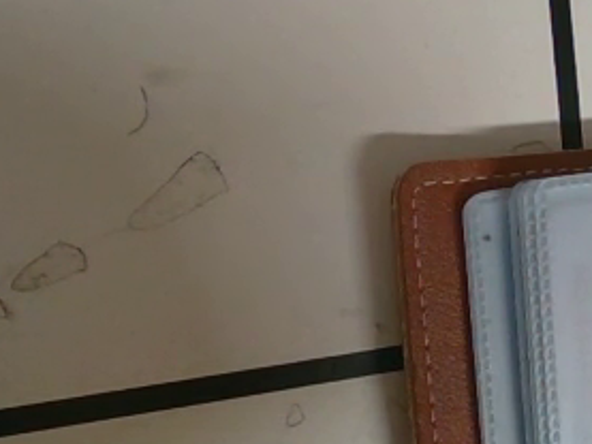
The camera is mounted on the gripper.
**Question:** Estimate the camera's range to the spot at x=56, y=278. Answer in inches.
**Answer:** 4.8 in.

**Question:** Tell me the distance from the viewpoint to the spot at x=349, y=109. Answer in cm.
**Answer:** 13.1 cm.

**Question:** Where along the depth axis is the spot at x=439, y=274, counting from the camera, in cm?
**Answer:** 12.6 cm.

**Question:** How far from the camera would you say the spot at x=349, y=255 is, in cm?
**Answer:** 13.1 cm.

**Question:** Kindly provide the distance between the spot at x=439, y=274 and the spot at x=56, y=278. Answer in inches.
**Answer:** 2.2 in.

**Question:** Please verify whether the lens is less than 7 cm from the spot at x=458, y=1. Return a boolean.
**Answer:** False

